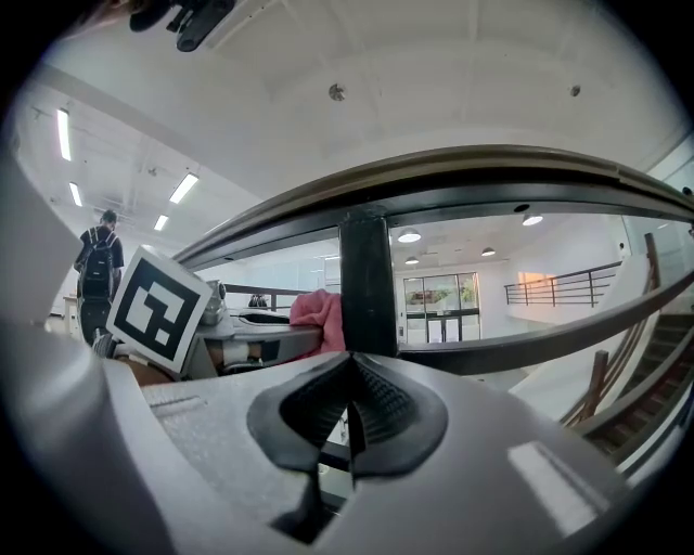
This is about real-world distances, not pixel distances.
pixel x=445, y=274 ↔ pixel x=407, y=171 distance: 7.5 metres
pixel x=423, y=334 behind pixel x=407, y=171 (depth): 6.3 metres
range delta pixel x=283, y=175 minus pixel x=363, y=285: 1.5 metres
range to pixel x=445, y=274: 6.5 metres
depth to pixel x=228, y=288: 1.3 metres
spatial distance pixel x=228, y=288 to pixel x=283, y=175: 1.4 metres
3D distance between pixel x=357, y=335 and pixel x=423, y=334: 7.4 metres
